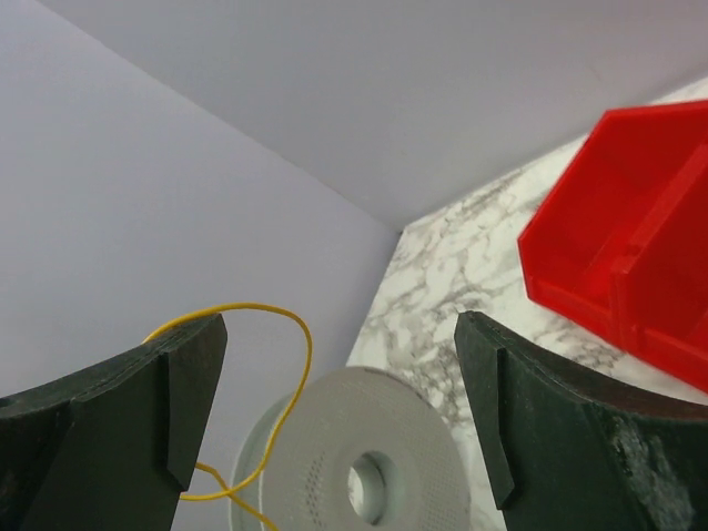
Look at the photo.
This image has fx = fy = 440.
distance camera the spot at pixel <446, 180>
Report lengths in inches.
28.8 in

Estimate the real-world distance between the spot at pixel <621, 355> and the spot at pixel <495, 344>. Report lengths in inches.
11.6 in

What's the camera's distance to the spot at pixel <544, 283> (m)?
0.393 m

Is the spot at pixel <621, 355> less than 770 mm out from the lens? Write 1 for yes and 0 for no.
1

